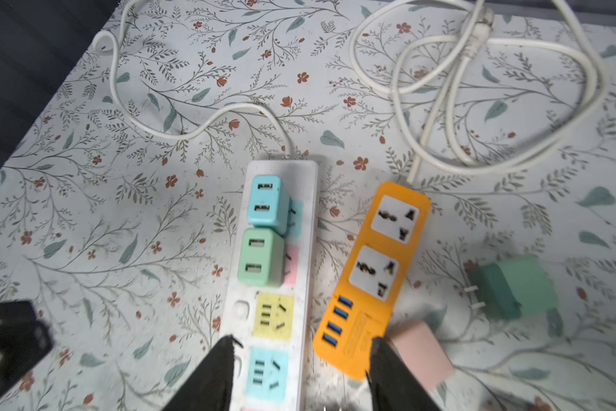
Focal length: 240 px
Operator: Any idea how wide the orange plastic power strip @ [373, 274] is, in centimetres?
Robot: 5 centimetres wide.
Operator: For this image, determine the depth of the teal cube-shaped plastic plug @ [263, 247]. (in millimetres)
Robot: Roughly 187 millimetres from the viewpoint.
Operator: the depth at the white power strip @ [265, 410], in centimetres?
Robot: Approximately 19 centimetres.
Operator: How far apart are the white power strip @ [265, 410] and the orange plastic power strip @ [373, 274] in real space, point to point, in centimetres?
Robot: Close to 13 centimetres.
